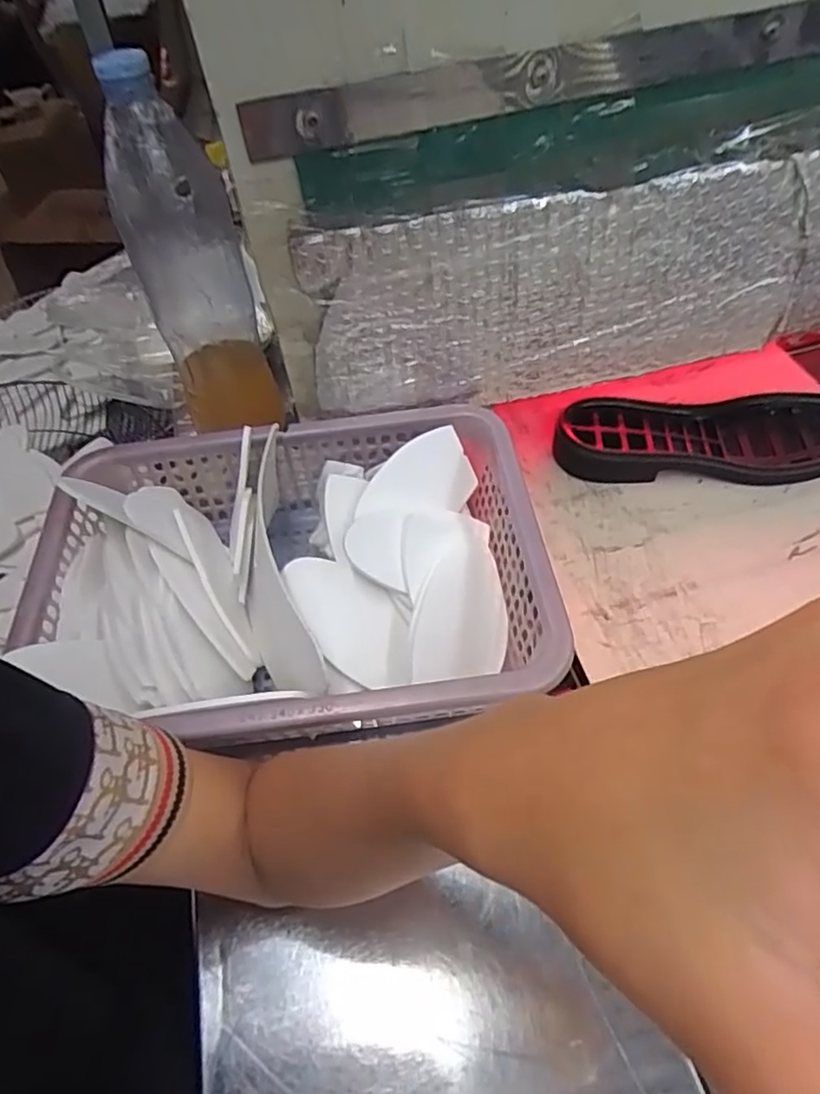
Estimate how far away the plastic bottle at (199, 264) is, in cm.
48.9
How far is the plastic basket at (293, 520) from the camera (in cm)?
44.7
